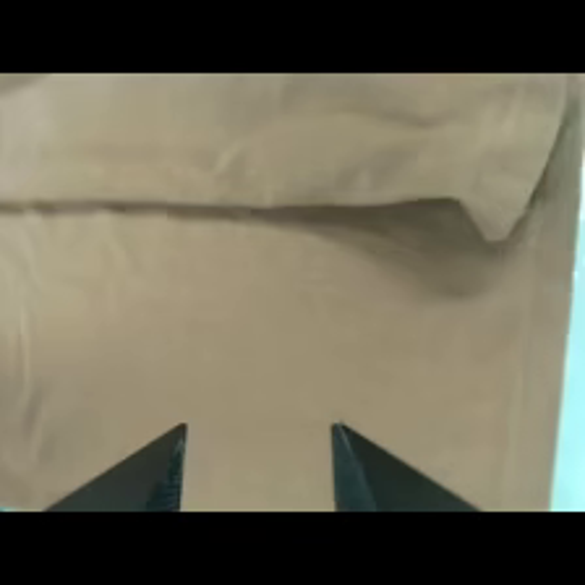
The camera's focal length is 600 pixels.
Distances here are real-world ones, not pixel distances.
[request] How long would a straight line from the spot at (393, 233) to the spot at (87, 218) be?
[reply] 20.9 cm
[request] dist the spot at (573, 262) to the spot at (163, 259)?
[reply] 21.9 cm
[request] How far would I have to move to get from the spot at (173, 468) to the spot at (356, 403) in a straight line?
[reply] 14.8 cm
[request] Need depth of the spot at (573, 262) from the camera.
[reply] 24.3 cm
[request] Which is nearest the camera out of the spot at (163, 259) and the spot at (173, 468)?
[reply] The spot at (173, 468)
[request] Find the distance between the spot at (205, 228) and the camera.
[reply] 34.2 cm
